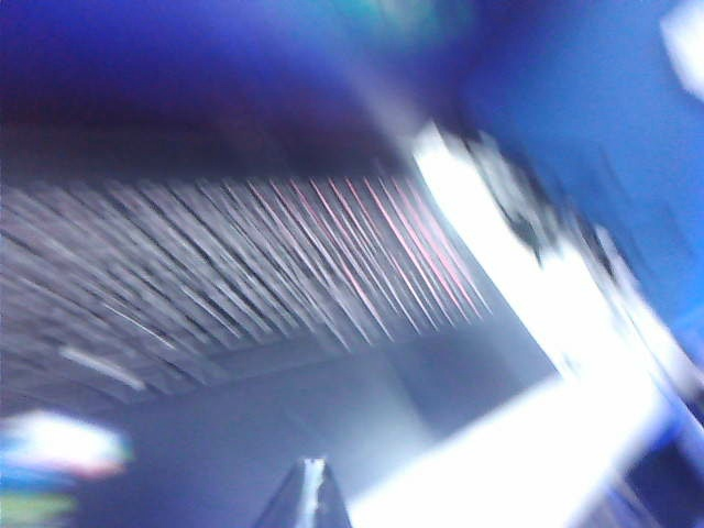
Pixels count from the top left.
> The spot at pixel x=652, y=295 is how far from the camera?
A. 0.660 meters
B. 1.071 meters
A
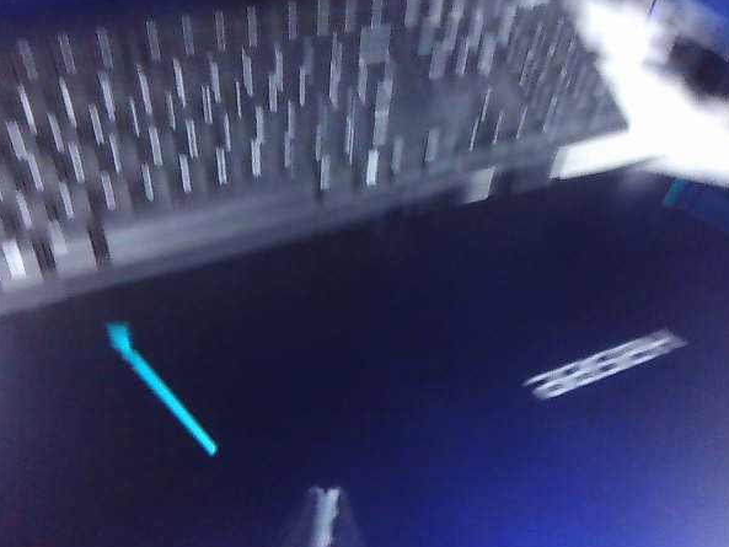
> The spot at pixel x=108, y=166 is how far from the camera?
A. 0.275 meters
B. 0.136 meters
A
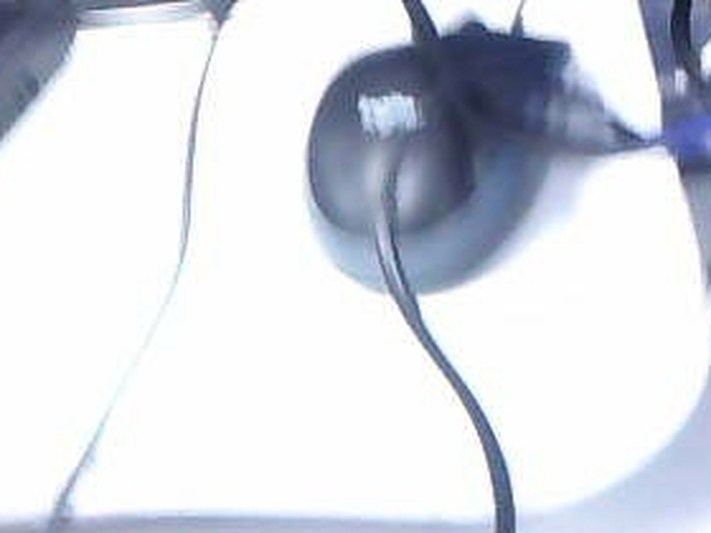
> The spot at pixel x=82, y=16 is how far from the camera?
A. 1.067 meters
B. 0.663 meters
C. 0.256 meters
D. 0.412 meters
D
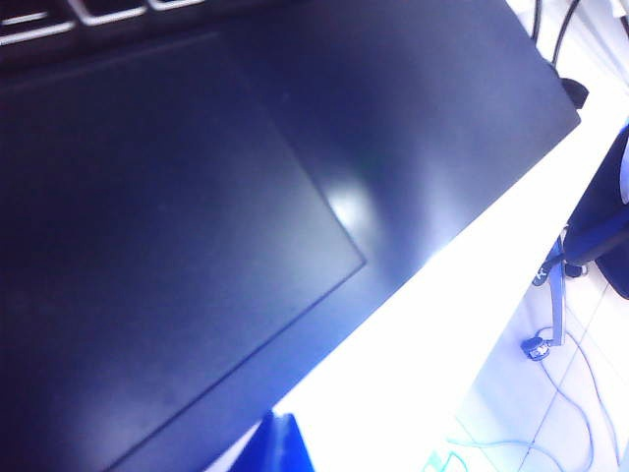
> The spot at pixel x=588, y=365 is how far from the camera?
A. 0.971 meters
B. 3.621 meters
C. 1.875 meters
A
